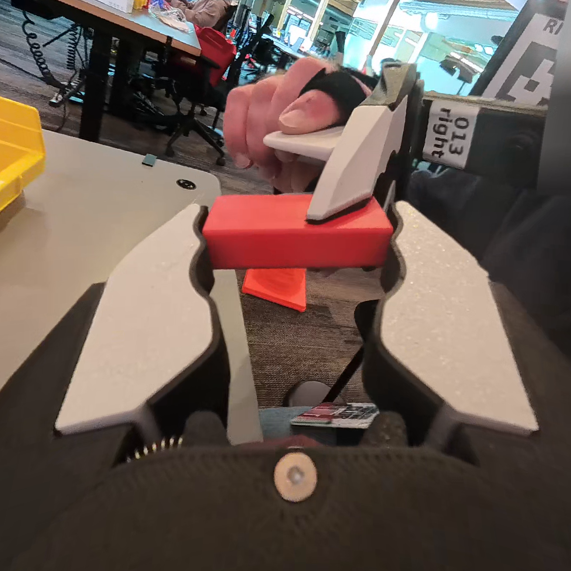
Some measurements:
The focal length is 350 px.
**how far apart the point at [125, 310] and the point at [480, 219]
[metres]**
0.361 metres.

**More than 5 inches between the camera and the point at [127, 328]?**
No.

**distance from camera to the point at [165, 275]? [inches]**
3.6 inches.

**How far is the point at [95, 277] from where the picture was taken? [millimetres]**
383 millimetres.

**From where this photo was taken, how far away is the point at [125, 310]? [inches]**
3.3 inches.

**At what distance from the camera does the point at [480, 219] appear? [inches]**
13.6 inches.

